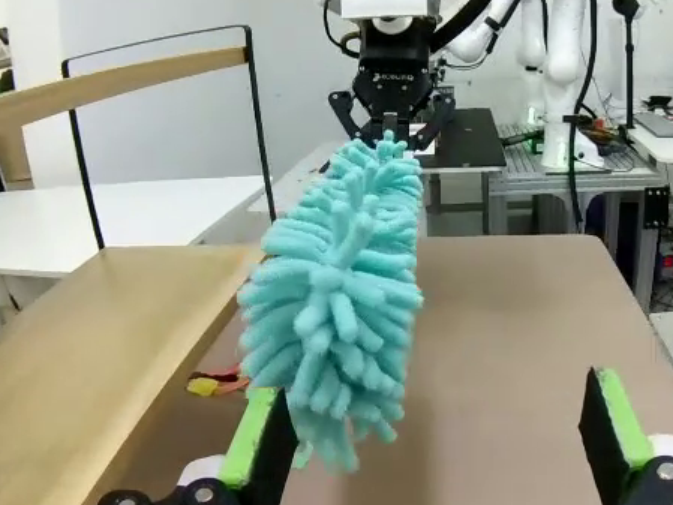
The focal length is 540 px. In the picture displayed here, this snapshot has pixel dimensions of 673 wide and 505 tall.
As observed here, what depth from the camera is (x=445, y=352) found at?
57.2cm

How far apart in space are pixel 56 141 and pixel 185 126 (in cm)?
78.2

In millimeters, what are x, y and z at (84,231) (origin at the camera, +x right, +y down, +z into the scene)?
(-595, -47, 1184)

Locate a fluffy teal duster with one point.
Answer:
(340, 294)

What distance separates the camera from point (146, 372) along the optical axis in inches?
12.51

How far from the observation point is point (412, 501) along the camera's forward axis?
0.391 meters

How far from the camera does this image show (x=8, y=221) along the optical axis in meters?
1.401

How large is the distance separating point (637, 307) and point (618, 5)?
1.663 meters

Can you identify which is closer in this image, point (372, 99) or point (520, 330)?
point (372, 99)

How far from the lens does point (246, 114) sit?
124.96 inches

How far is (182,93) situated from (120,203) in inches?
50.44

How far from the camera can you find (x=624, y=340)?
534mm

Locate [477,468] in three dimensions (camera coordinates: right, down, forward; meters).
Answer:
(0.113, 0.179, 0.412)

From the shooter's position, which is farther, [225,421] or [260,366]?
[225,421]

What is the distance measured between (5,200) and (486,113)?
6.624ft

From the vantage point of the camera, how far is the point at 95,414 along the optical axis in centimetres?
28.1

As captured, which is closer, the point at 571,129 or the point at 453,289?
the point at 453,289

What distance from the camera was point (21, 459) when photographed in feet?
0.810
